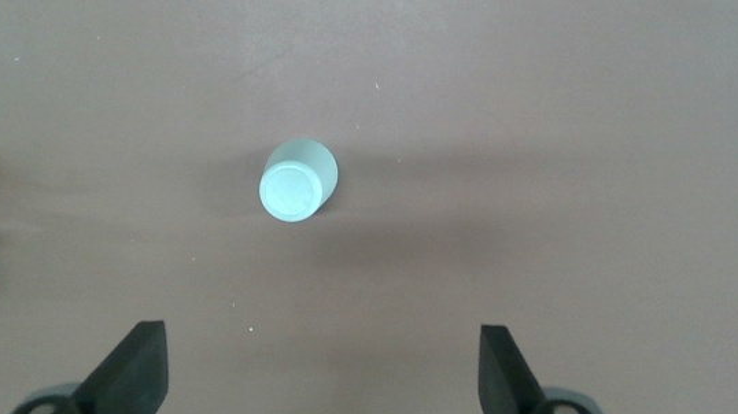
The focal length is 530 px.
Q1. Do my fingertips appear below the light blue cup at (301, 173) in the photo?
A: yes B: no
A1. A

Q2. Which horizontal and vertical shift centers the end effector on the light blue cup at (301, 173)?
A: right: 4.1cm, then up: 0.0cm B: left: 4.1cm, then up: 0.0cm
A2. B

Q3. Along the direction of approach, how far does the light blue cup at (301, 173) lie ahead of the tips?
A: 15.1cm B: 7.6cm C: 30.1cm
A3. C

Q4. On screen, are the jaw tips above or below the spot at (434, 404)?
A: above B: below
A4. A

